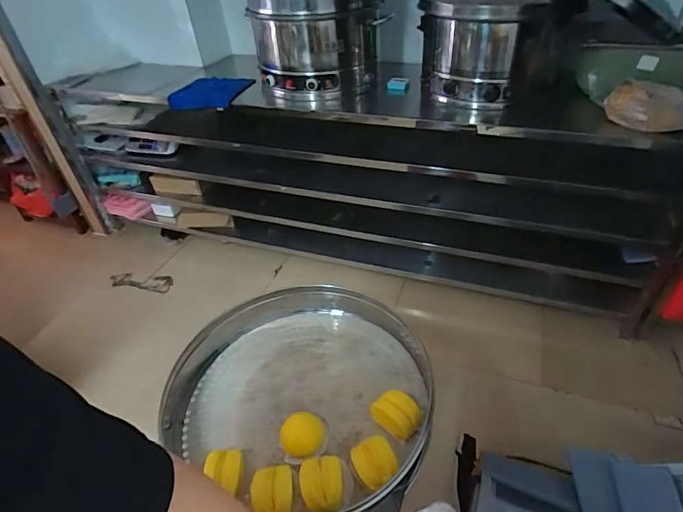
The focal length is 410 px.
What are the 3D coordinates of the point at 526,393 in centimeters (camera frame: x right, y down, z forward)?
(61.7, 45.9, 135.3)

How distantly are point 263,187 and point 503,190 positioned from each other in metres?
1.045

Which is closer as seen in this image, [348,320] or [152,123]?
[348,320]

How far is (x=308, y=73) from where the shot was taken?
5.091 feet

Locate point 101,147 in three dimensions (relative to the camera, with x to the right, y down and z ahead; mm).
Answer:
(-1260, -571, 2239)

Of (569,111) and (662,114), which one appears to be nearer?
(662,114)

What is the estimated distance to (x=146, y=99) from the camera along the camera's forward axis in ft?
6.383

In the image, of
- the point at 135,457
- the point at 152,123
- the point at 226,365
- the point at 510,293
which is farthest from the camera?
the point at 152,123

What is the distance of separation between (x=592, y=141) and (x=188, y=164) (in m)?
1.716

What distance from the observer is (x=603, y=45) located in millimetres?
1211

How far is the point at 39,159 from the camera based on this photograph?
2294mm

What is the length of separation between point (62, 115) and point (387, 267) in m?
1.828

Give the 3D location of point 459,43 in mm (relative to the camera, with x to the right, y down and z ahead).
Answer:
(373, -672, 1295)

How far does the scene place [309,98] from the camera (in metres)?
1.599

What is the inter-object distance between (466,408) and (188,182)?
5.444 ft

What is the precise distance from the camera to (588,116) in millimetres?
1185

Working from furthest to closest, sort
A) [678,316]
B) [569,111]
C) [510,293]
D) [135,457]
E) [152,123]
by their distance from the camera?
1. [152,123]
2. [510,293]
3. [678,316]
4. [569,111]
5. [135,457]

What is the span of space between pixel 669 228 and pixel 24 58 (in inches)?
105.02

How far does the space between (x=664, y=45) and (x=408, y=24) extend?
0.783m

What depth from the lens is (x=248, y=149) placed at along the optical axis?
1802 mm

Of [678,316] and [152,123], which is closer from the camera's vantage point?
[678,316]

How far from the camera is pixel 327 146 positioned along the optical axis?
5.374 feet

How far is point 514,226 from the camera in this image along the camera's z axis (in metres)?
1.503
